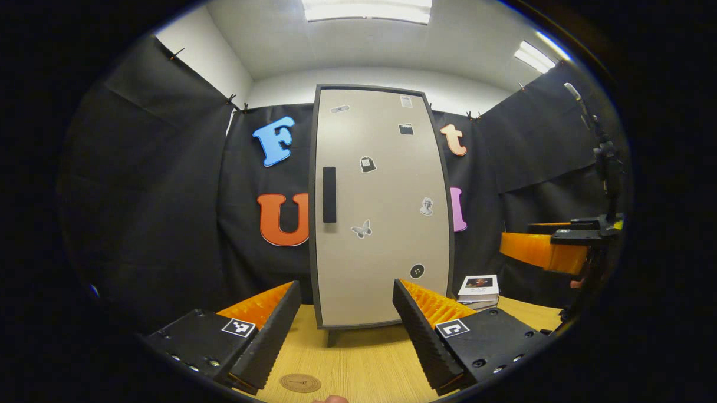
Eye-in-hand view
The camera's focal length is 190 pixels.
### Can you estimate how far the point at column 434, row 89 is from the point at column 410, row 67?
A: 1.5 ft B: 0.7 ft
A

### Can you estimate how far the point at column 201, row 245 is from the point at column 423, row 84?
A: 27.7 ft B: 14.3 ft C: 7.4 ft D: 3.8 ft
C

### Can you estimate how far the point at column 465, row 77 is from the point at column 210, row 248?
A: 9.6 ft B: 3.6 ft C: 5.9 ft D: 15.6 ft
A

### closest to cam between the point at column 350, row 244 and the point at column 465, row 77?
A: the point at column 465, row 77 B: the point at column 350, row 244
B

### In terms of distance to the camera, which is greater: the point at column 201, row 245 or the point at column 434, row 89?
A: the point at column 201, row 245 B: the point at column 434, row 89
B

